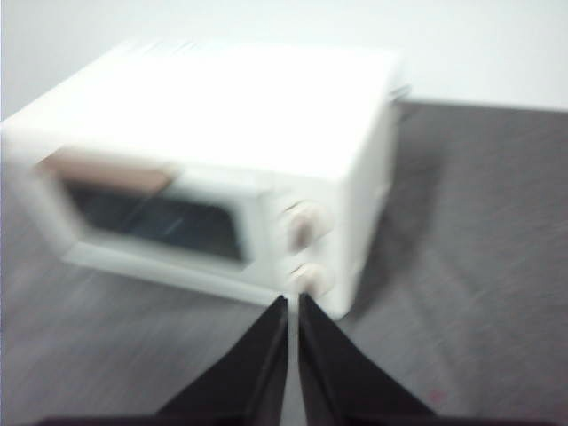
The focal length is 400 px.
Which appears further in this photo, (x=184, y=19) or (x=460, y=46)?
(x=184, y=19)

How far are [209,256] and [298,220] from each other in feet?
0.54

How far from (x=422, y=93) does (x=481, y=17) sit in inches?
5.77

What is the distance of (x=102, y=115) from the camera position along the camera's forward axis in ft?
1.28

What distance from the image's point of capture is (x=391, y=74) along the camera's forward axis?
0.40m

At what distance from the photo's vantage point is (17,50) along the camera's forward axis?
878 mm

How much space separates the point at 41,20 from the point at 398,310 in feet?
2.91

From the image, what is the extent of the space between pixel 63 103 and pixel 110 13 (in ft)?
1.47

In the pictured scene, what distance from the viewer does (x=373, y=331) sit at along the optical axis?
1.348 feet

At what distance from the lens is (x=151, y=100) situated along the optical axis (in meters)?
0.40

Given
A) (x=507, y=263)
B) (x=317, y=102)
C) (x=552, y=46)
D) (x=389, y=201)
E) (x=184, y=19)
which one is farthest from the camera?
(x=184, y=19)

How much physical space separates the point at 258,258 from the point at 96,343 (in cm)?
21.5

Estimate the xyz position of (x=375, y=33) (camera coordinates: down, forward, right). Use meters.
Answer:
(-0.294, 0.661, 0.139)

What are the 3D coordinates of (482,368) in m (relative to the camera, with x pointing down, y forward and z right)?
(0.145, 0.371, 0.176)

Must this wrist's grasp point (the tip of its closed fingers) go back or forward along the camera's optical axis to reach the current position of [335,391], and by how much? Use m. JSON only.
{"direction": "back", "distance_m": 0.052}

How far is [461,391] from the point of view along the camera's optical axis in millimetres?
358

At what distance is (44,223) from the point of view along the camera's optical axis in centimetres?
60.1

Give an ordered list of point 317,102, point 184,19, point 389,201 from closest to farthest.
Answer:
1. point 317,102
2. point 389,201
3. point 184,19

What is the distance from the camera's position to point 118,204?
51.9cm

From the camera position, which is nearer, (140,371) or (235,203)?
(235,203)

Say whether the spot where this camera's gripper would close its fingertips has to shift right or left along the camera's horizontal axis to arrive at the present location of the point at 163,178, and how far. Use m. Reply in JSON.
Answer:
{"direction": "left", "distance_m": 0.107}

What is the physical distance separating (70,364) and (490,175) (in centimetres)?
57.0

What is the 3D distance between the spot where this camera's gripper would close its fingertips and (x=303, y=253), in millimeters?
221

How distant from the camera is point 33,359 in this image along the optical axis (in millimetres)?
433

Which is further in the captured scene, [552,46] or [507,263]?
[552,46]

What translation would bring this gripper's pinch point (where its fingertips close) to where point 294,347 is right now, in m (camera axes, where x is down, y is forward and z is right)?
(0.109, 0.287, 0.002)

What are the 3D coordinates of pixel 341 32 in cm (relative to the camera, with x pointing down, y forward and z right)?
(-30.2, 67.5, 8.4)
